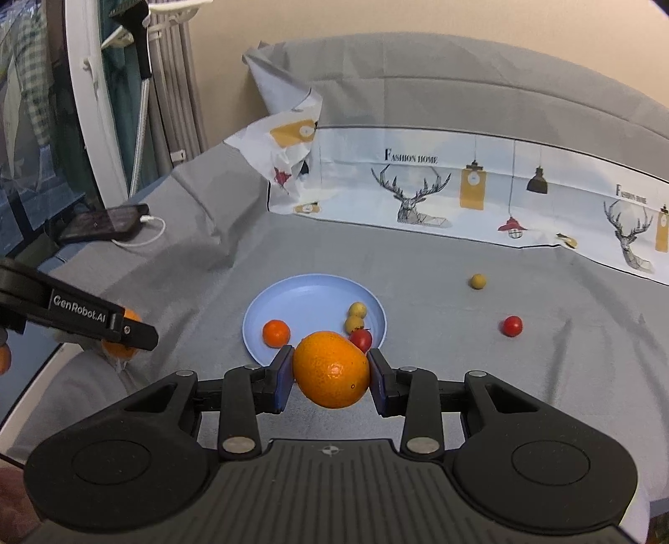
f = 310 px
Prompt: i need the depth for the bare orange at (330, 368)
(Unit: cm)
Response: It's 11.4 centimeters away.

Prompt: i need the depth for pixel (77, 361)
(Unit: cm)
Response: It's 30.7 centimeters away.

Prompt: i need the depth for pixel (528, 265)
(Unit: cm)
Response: It's 52.3 centimeters away.

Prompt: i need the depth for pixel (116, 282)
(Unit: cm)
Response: It's 32.7 centimeters away.

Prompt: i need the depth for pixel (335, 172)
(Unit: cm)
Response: It's 75.6 centimeters away.

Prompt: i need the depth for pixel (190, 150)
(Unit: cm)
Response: It's 97.9 centimeters away.

